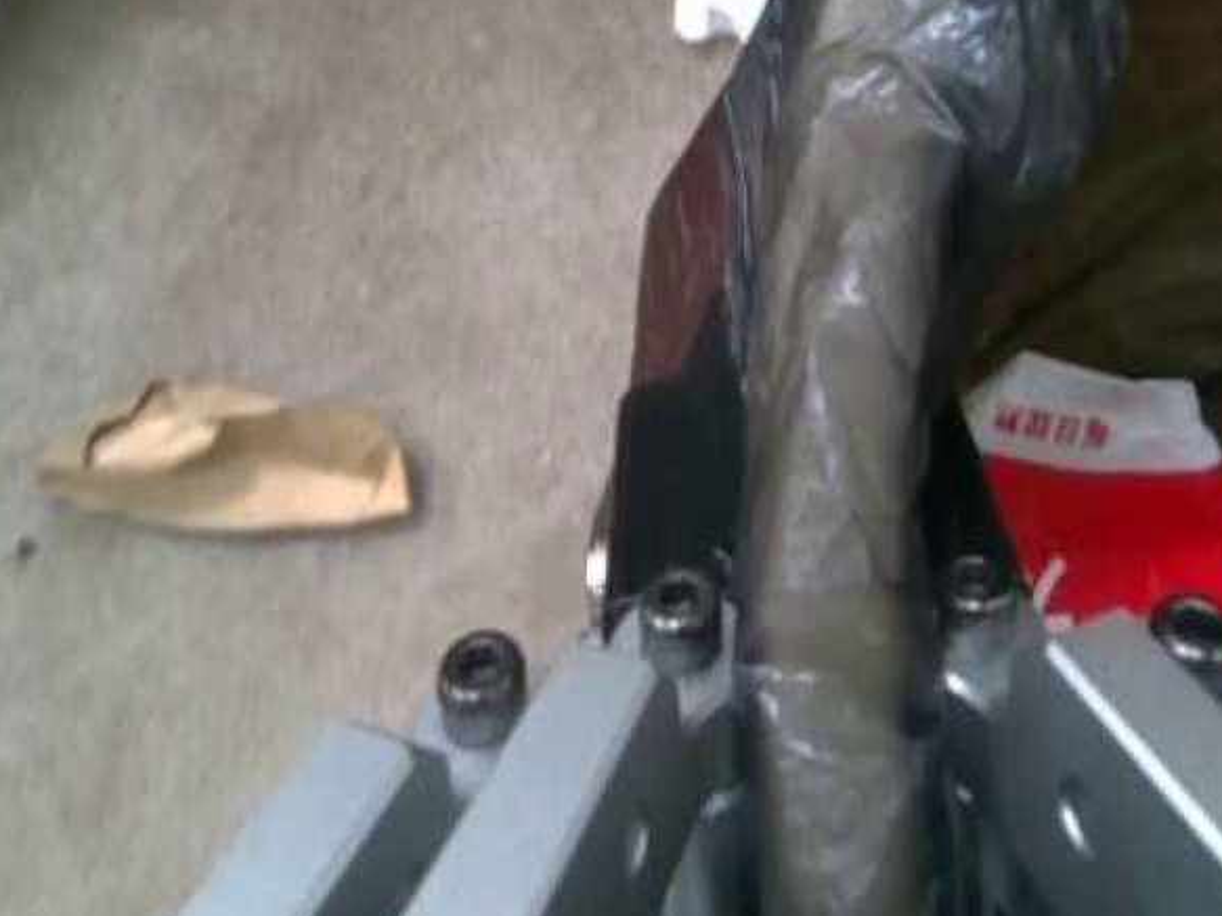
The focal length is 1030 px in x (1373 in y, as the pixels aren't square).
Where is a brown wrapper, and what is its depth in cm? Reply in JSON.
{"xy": [227, 460], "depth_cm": 59.9}
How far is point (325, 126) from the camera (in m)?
0.800
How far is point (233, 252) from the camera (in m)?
0.739
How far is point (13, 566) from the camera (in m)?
0.620
